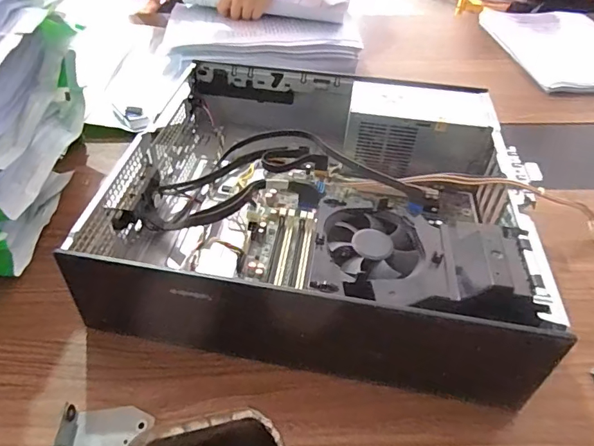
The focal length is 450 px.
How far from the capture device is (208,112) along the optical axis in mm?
608

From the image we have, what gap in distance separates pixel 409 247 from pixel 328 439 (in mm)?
164

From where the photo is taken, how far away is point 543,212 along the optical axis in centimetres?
52.6

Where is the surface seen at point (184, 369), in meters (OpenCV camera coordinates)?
(-0.096, 0.122, 0.387)

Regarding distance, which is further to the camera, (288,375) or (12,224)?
(12,224)

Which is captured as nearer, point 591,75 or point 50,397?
point 50,397

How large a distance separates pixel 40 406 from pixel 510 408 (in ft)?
1.204

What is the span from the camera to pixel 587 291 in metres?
0.469

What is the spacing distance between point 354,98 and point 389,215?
170mm

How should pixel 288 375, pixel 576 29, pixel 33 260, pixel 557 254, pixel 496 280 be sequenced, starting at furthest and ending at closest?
1. pixel 576 29
2. pixel 557 254
3. pixel 33 260
4. pixel 288 375
5. pixel 496 280

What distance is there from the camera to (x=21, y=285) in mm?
428

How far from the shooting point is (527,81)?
779mm

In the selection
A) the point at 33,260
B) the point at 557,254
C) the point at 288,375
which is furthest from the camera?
the point at 557,254

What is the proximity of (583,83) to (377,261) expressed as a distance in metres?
0.608

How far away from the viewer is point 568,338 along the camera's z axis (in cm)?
31.7

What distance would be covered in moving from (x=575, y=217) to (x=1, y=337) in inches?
23.16

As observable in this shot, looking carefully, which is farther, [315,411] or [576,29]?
[576,29]

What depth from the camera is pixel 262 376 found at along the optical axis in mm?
388

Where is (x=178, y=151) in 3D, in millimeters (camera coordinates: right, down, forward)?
(-152, -92, 564)

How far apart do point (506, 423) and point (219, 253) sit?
0.284 m

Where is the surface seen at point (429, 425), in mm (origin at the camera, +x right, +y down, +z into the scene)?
(99, 152, 369)

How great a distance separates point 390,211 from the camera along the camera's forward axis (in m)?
0.430

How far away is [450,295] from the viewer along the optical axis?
0.360m
